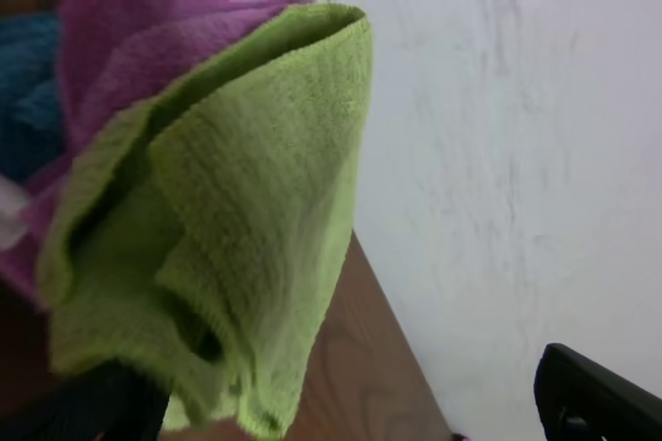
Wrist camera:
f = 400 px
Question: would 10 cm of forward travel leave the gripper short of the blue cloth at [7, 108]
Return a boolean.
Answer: false

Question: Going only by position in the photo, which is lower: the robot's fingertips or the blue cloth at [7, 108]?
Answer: the robot's fingertips

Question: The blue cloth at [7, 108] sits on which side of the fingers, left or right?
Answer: left

